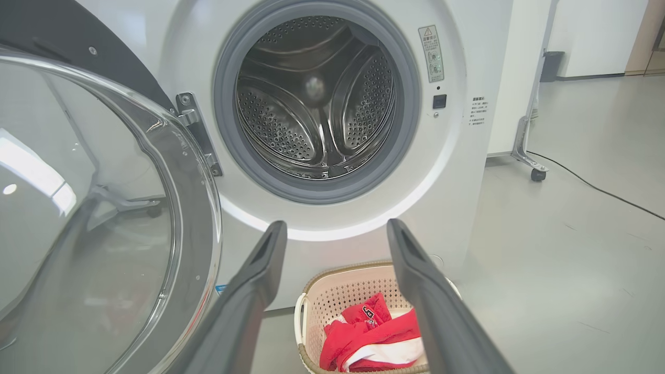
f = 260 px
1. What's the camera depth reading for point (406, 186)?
468 mm
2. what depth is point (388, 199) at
479 mm
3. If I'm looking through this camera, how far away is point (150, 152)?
263 mm
